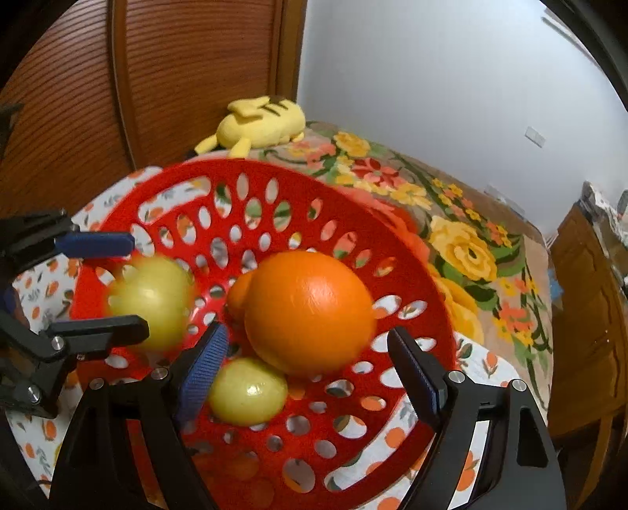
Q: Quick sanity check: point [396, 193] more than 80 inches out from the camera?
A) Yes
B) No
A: B
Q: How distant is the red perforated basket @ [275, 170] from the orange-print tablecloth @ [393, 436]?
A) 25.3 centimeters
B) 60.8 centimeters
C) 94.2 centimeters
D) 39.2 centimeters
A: A
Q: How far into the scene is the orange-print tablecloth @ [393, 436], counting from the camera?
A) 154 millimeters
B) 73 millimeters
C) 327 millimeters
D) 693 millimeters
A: A
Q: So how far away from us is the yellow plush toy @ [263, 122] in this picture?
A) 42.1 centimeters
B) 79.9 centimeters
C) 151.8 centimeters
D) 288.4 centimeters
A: B
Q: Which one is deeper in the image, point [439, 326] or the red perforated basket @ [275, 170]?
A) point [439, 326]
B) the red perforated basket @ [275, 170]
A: B
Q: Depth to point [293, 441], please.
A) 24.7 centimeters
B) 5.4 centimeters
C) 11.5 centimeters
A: C
